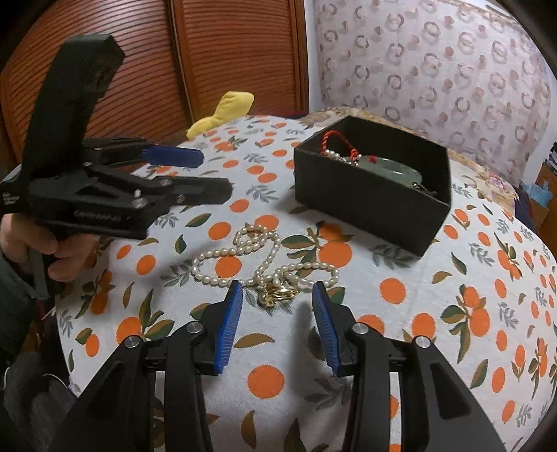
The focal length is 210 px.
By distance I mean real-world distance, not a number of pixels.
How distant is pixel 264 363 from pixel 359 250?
109 mm

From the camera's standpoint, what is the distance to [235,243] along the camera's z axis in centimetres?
17.5

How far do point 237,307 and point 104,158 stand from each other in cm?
15.3

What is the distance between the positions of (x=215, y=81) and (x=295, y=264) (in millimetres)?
892

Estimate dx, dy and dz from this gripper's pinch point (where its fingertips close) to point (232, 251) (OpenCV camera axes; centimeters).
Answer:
(-3.6, -2.3, 3.6)

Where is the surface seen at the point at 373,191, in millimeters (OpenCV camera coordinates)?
(69, -31, 141)

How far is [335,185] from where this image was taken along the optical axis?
0.160m

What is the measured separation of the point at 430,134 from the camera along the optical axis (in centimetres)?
140.0

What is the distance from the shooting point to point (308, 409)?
3.51 inches

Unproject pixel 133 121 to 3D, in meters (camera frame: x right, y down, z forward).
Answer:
(-0.518, -0.407, 0.562)

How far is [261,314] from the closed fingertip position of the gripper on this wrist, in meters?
0.019

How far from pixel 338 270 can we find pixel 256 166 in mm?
171

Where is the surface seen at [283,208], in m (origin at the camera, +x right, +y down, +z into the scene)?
(0.006, -0.025, 0.199)

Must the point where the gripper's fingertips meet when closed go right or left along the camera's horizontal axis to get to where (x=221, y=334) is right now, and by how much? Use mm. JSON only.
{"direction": "left", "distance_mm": 24}

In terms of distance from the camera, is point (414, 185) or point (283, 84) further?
point (283, 84)

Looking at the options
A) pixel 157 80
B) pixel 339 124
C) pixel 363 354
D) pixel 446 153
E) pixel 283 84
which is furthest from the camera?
pixel 283 84

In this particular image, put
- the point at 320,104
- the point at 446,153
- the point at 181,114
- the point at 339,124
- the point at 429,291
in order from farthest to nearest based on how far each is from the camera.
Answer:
1. the point at 320,104
2. the point at 181,114
3. the point at 339,124
4. the point at 446,153
5. the point at 429,291

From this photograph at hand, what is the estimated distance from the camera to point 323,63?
1.598 m

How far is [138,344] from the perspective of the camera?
63 millimetres

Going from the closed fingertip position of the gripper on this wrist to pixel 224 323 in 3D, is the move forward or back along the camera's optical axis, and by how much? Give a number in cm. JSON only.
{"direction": "back", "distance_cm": 4.4}

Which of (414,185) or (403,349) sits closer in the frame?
(403,349)

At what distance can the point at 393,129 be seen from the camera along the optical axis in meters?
0.198

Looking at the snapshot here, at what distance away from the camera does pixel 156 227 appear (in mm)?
198

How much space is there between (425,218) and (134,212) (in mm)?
175

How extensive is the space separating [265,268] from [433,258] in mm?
141

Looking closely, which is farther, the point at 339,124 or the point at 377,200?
the point at 339,124

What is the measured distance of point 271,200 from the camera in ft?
0.686
